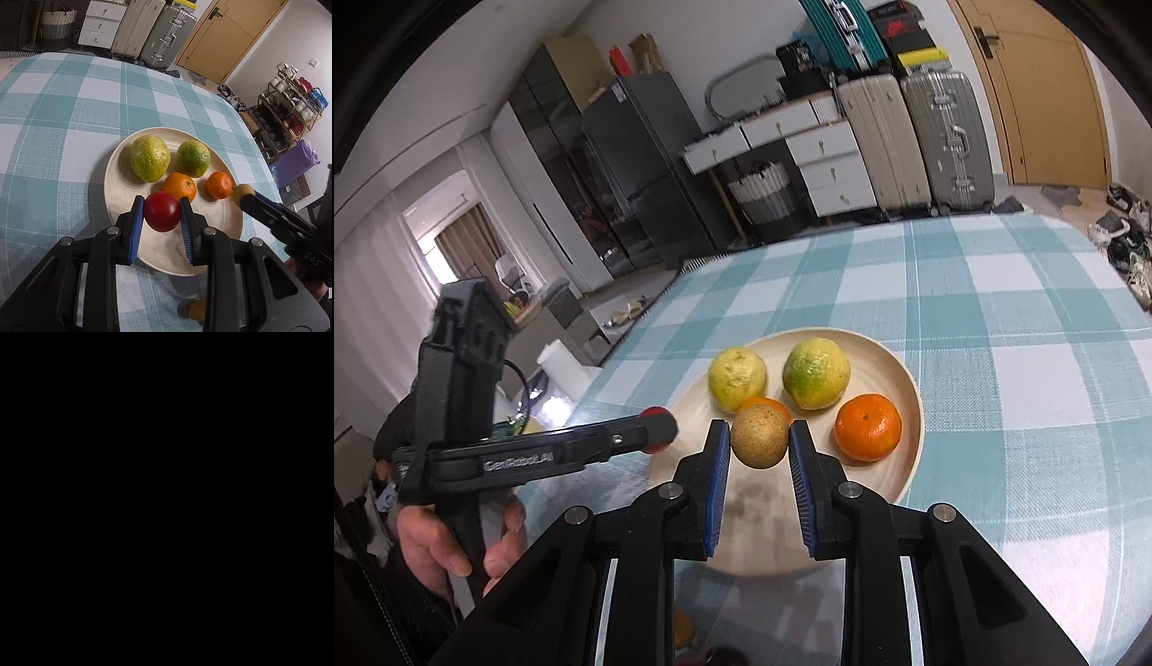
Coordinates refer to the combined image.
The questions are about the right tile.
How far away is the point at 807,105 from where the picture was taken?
119.4cm

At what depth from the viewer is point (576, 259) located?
2.79 m

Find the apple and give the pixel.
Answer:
(657, 448)

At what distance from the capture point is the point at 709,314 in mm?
428

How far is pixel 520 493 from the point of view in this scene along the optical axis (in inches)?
11.81

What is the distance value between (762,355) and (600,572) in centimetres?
23.3

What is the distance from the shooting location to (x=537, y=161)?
1.99 metres

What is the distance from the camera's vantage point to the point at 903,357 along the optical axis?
238 mm

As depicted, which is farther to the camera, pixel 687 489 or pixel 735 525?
pixel 735 525

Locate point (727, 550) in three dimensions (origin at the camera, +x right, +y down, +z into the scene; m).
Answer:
(-0.018, 0.120, 0.166)

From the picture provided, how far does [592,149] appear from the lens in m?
1.83

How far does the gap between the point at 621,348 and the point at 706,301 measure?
15.8cm

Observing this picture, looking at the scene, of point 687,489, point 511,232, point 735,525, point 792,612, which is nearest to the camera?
point 687,489

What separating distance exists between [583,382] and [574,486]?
16.11 inches

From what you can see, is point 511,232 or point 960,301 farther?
point 511,232

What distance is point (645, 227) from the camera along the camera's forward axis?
2.12m

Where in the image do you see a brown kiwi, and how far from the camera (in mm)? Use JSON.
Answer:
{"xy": [759, 435], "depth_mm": 120}

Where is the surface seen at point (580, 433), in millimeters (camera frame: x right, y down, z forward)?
(-105, 47, 161)

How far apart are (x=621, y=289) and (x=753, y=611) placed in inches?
113.22

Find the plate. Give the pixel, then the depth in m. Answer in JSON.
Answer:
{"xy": [906, 388], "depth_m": 0.188}
